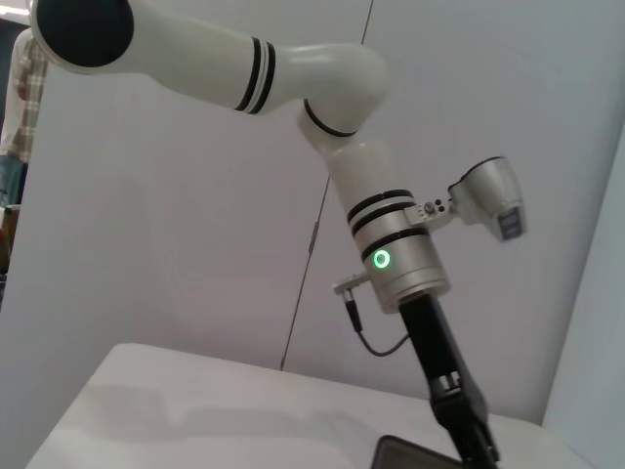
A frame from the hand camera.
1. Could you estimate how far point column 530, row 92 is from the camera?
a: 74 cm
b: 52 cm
a: 74 cm
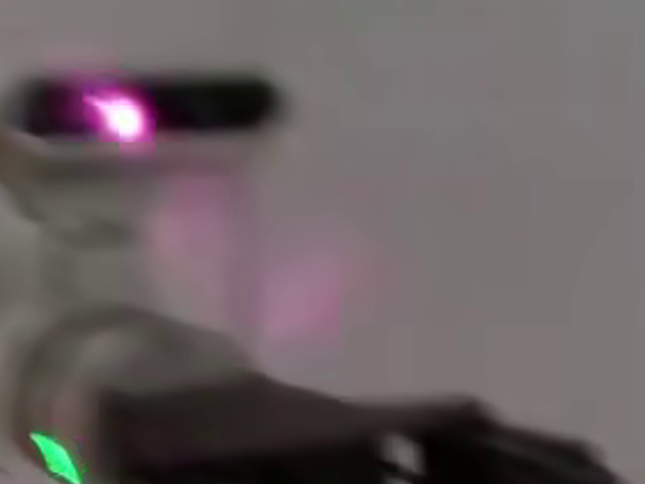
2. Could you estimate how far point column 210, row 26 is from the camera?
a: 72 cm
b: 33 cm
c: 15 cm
a: 72 cm
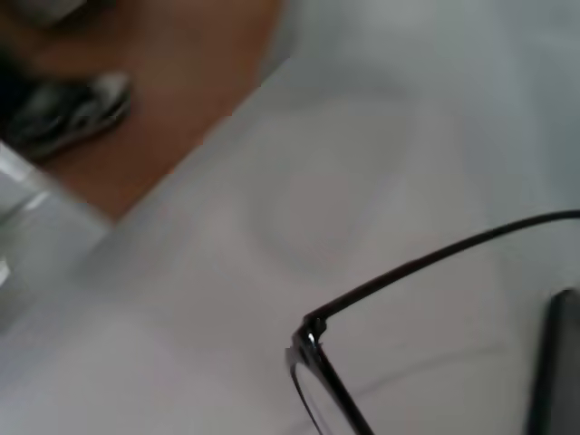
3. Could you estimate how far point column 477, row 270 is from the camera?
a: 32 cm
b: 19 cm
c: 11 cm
a: 32 cm
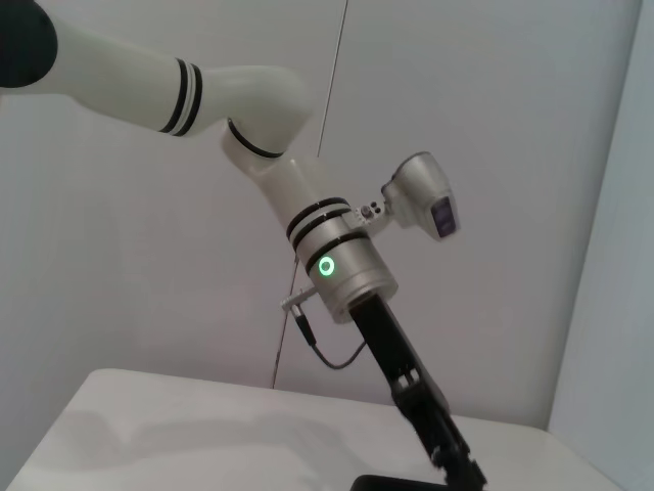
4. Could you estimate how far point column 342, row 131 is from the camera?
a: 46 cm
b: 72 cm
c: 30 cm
b: 72 cm
